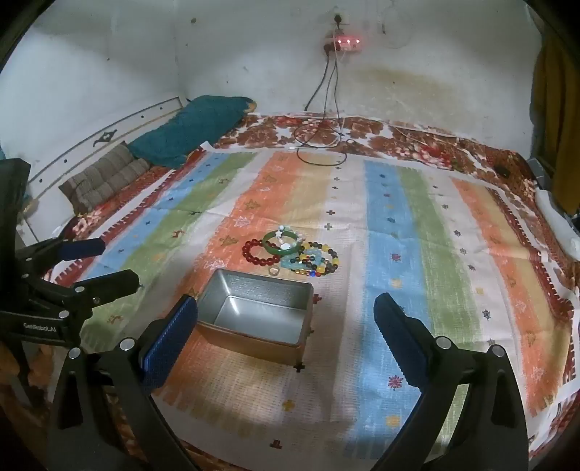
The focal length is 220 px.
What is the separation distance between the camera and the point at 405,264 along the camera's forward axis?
373 mm

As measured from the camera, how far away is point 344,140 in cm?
83.2

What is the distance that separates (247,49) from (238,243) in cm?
107.2

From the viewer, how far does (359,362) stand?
25.1 cm

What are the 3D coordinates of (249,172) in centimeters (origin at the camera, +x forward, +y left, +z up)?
(66.7, 12.5, 20.2)

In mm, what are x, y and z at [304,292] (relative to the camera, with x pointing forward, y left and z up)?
(288, -20, -72)

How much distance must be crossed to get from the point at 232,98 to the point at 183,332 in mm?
1239

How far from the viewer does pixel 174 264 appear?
39.2cm

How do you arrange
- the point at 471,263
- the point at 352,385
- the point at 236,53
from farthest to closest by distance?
the point at 236,53
the point at 471,263
the point at 352,385

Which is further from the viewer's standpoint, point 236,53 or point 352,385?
point 236,53

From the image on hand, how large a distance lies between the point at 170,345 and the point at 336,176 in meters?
0.622

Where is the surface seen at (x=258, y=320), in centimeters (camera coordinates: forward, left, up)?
(30.9, 4.5, -12.2)

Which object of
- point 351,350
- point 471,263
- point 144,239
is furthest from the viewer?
point 144,239

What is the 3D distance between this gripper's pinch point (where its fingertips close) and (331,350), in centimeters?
19.0

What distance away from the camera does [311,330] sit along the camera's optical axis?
0.980 ft

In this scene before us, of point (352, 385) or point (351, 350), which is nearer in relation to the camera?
point (352, 385)

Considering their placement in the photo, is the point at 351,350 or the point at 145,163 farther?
the point at 145,163

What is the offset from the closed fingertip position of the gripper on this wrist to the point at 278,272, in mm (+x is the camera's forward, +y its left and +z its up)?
(253, 20, -25)

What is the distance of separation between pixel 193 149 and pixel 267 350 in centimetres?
84.2

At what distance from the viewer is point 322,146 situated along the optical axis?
0.804 metres

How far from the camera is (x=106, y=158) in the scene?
2.169ft

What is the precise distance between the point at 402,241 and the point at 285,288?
0.269m

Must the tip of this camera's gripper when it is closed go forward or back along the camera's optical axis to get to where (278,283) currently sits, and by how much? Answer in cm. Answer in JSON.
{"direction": "forward", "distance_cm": 16.7}

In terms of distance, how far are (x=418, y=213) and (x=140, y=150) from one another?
3.503ft

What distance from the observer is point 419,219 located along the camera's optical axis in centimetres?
46.9

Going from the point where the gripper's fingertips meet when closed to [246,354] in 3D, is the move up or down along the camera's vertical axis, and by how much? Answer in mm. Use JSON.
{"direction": "down", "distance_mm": 120}

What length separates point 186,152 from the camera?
0.794 m
